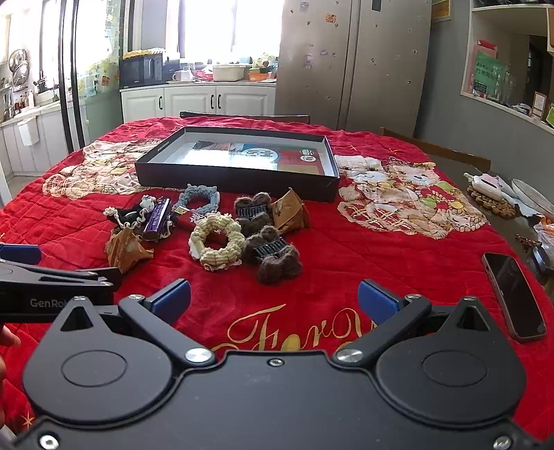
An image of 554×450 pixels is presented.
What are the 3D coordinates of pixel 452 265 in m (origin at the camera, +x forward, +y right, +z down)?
(0.267, 0.225, 0.060)

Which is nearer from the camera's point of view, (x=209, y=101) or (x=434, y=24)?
(x=434, y=24)

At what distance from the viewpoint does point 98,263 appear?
23.5 cm

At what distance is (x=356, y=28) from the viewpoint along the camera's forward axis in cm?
112.7

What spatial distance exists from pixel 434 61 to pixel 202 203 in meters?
1.677

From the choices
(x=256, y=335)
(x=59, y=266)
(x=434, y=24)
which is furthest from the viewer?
(x=434, y=24)

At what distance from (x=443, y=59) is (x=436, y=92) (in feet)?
0.764

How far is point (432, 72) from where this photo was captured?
1210 millimetres

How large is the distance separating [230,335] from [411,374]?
16.5cm

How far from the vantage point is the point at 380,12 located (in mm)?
1045

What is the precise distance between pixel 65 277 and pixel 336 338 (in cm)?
19.3

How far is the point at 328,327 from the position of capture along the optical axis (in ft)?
0.645

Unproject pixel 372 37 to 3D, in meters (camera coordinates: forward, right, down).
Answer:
(1.147, 0.561, -1.041)

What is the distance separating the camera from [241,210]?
297 mm

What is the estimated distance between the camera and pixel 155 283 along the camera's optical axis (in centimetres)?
22.0

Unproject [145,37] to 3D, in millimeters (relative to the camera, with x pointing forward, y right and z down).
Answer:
(1769, -1227, -1709)

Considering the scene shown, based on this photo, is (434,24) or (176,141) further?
(434,24)

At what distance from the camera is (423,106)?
1.362m

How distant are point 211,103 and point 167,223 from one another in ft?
5.813

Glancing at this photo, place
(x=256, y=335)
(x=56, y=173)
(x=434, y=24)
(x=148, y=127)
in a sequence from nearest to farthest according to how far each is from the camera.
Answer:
(x=256, y=335)
(x=56, y=173)
(x=148, y=127)
(x=434, y=24)

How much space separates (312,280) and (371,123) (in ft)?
4.799

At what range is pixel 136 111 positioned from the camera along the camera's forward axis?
1.838 metres

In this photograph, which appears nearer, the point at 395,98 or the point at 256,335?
the point at 256,335
